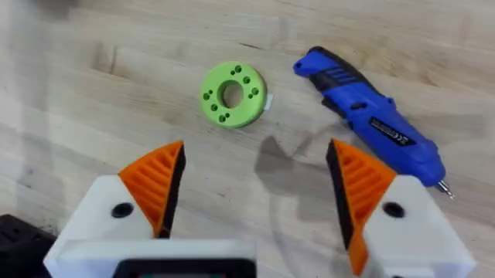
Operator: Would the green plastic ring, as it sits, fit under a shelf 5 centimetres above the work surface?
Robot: yes
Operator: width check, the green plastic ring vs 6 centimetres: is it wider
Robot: yes
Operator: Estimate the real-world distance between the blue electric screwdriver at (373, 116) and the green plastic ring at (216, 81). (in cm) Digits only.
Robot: 20.1
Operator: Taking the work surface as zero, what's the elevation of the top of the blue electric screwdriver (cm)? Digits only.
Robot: 4.9
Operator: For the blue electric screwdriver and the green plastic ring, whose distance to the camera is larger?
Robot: green plastic ring
